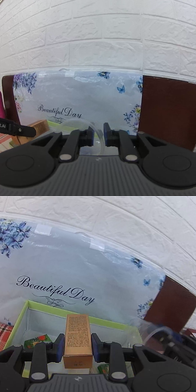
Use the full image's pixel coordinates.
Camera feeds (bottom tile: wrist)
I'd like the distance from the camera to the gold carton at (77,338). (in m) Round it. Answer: 0.13 metres
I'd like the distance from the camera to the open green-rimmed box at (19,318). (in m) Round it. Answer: 0.24 metres
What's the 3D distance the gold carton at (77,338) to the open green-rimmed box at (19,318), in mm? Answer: 153 millimetres
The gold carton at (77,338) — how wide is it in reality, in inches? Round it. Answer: 1 inch
